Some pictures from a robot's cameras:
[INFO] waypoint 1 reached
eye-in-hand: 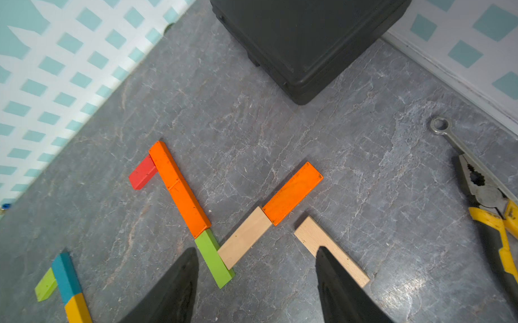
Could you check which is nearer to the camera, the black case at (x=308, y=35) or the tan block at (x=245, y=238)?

the black case

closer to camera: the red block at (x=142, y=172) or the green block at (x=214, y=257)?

the green block

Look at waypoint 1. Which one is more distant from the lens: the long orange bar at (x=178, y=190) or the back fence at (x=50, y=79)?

the back fence

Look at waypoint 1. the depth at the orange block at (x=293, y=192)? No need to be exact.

approximately 0.26 m

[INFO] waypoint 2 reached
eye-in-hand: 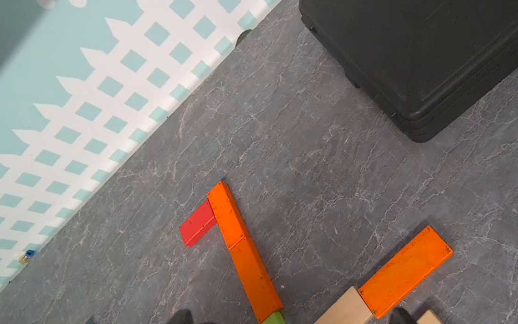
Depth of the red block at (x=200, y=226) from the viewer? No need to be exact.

approximately 0.45 m

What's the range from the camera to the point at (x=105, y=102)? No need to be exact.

approximately 0.59 m

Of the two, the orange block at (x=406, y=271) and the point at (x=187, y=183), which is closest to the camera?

the orange block at (x=406, y=271)

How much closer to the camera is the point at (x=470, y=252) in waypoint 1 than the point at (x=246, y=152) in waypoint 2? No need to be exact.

0.26 m

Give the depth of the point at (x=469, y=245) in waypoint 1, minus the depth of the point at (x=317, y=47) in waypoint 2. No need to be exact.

-0.24 m

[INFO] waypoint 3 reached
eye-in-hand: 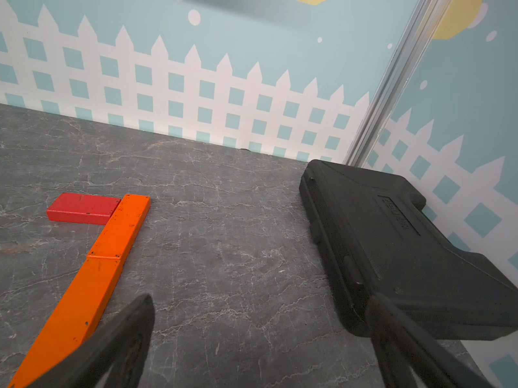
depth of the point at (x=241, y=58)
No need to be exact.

approximately 0.42 m

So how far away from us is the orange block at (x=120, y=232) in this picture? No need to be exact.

approximately 0.23 m

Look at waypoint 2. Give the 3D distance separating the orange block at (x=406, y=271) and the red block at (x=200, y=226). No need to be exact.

approximately 0.28 m

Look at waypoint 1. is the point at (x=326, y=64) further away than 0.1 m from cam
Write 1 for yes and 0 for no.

1

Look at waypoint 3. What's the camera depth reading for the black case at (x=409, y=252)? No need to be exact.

approximately 0.23 m

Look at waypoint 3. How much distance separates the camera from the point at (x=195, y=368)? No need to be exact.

approximately 0.17 m

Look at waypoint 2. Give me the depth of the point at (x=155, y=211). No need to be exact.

approximately 0.54 m

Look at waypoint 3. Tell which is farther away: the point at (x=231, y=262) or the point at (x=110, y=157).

the point at (x=110, y=157)

